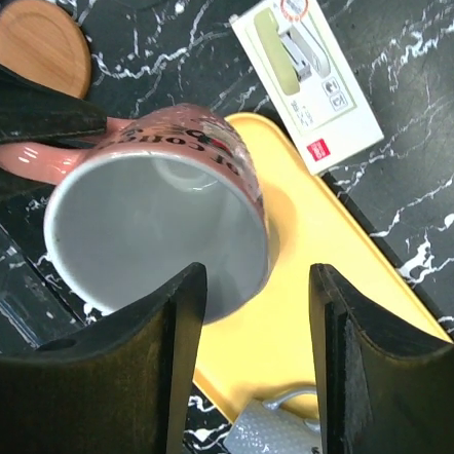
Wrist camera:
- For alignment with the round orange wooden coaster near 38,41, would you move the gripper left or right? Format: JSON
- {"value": "left"}
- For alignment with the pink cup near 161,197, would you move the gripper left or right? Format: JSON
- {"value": "left"}
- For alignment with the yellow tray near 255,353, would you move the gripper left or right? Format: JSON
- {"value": "left"}
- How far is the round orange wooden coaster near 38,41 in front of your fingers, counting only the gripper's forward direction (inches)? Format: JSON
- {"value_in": 9.4}
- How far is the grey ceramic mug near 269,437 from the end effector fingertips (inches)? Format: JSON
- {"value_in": 9.9}
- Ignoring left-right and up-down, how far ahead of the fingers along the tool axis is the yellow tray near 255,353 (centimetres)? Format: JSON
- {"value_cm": 6.3}
